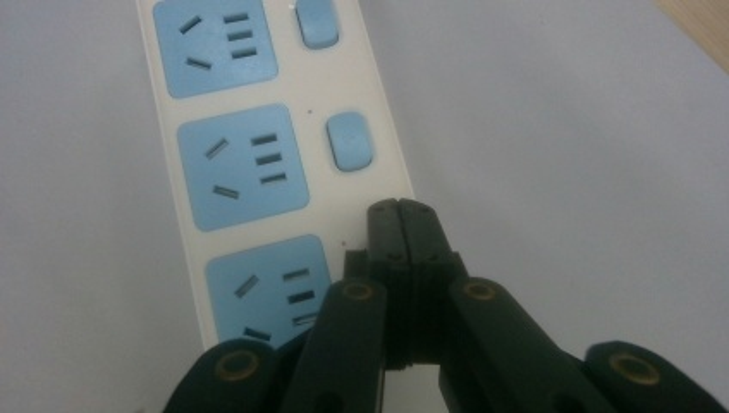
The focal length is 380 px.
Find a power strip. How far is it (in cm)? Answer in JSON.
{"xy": [250, 162], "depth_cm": 11.3}
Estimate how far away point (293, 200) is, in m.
0.113
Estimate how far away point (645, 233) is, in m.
0.153
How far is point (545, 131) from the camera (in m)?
0.156
